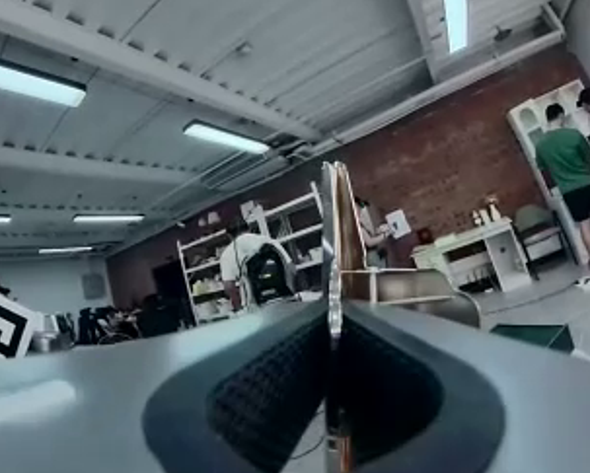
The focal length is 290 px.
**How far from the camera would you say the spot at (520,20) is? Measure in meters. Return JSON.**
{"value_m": 2.266}

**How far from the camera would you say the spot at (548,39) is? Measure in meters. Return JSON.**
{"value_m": 2.151}

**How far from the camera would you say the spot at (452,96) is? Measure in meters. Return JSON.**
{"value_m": 3.151}

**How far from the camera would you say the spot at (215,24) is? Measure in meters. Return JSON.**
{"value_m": 1.689}

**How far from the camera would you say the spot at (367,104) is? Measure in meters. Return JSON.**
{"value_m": 3.688}

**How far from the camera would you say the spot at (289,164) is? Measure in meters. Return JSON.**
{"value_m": 4.305}

